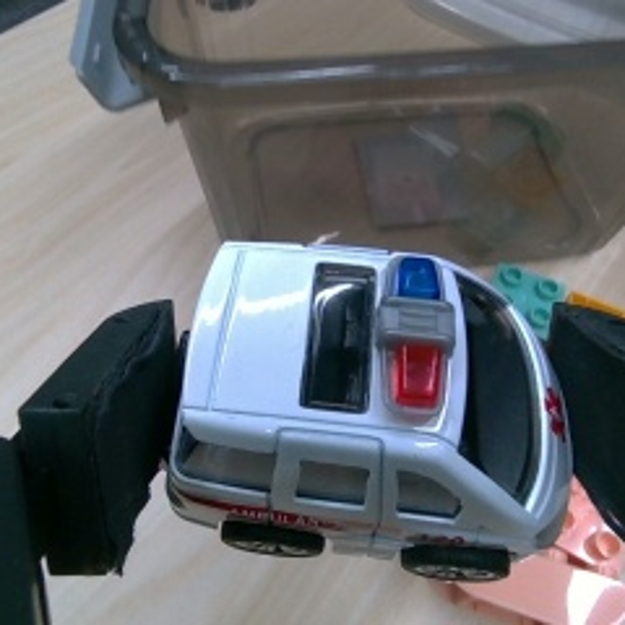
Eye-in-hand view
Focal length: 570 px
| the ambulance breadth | 57 millimeters |
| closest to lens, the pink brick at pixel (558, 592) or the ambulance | The ambulance |
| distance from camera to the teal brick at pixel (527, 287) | 253 millimeters |
